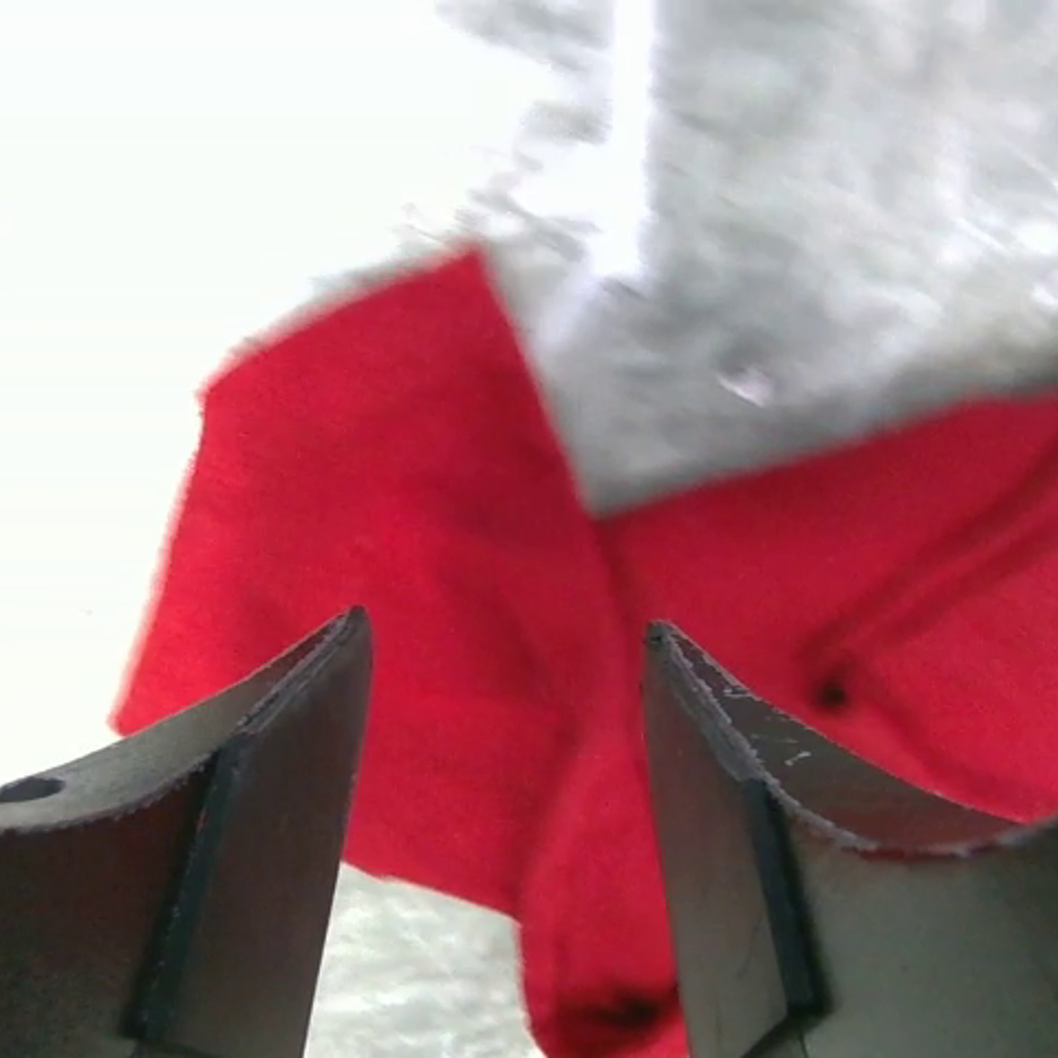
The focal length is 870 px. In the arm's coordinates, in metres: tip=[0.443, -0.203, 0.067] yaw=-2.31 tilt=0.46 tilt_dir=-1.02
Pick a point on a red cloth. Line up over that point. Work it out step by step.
Red cloth: pixel (1010, 585)
Where the gripper would land: (487, 528)
Error right in the image: about 0.111 m
Error up in the image: about -0.009 m
Image right, in the arm's axes = (cos(yaw), sin(yaw)) = (cos(-2.31), sin(-2.31)) = (-0.674, -0.739)
Image up, in the arm's axes = (-sin(yaw), cos(yaw)) = (0.739, -0.674)
Move = error right * image right + error up * image up = 0.111 * (-0.674, -0.739) + (-0.009) * (0.739, -0.674) = (-0.081, -0.076) m
New position = tip + move = (0.443, -0.203) + (-0.081, -0.076) = (0.362, -0.279) m
Distance to move = sqrt((-0.081)^2 + (-0.076)^2) = 0.111 m
Lined up before the move (within 0.02 m)? 0.111 >= 0.02, so no
